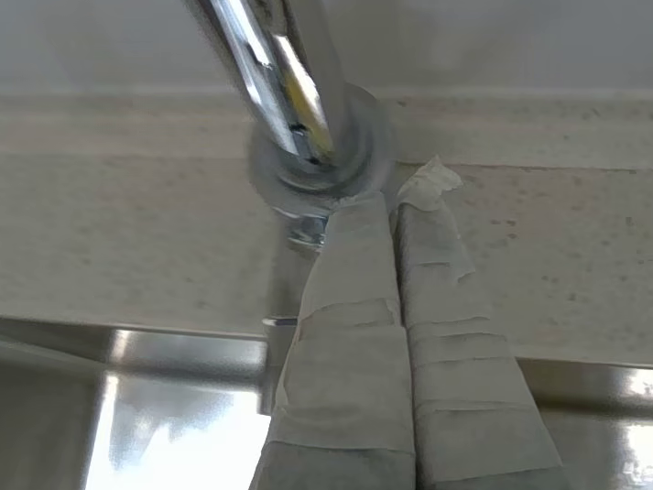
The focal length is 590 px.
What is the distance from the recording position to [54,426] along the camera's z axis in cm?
46.3

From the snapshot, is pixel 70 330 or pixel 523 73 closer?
pixel 523 73

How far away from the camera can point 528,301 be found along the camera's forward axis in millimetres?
265

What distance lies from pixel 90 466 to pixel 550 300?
1.351ft

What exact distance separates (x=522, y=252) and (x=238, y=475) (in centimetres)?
31.6

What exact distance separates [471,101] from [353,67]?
2.06 inches

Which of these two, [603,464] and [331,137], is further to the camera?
[603,464]

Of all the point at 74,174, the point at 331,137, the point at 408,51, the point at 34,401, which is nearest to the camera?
the point at 331,137

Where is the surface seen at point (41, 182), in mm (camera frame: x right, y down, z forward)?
(-156, -34, 323)

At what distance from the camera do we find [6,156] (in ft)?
1.085

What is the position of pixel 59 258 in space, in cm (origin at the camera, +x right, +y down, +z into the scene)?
(-14.0, 0.7, 31.1)

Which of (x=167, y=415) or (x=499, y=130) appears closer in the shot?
(x=499, y=130)

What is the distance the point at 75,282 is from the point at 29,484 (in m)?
0.232

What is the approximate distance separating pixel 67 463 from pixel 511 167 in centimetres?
41.8

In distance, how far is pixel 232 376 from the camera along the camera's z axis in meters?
0.480

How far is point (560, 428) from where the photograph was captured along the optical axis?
17.18 inches

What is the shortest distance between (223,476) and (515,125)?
0.363 m

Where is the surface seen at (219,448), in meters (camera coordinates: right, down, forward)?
(-0.087, 0.165, 0.479)

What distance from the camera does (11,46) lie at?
253 mm

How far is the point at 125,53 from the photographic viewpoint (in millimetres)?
250

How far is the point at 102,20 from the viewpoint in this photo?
0.233 metres

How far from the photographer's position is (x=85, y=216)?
0.314 metres

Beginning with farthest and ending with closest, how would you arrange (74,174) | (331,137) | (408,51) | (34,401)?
(34,401), (74,174), (408,51), (331,137)
